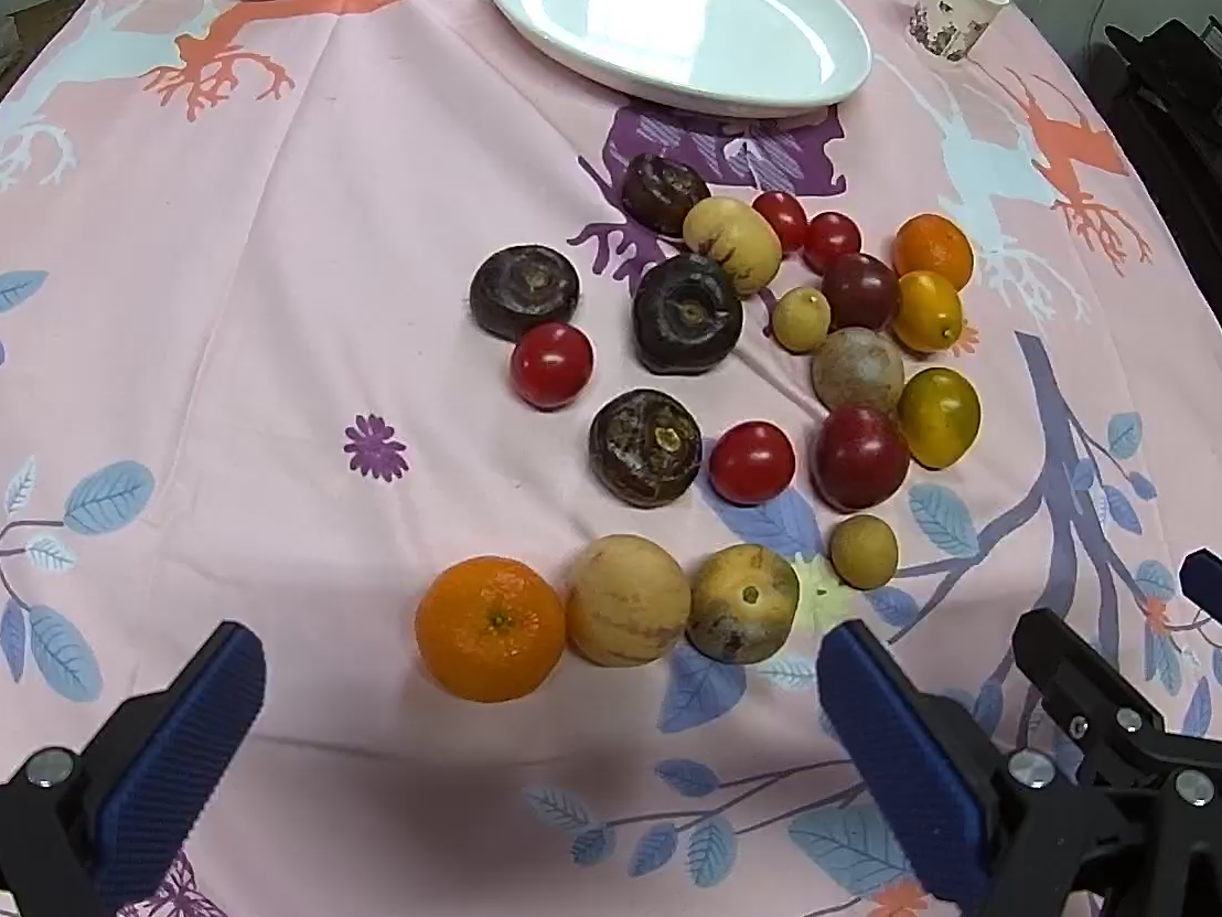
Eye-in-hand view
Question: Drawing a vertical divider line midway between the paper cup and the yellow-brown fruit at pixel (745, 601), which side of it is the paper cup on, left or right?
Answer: Right

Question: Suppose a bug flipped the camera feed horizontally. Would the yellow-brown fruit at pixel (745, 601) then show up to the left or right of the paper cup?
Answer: Right

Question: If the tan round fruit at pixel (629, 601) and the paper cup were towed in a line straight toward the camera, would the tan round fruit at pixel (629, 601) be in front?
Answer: Yes

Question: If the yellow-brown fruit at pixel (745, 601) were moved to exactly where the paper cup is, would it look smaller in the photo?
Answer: Yes

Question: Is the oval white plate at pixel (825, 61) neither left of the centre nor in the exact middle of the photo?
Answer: Yes

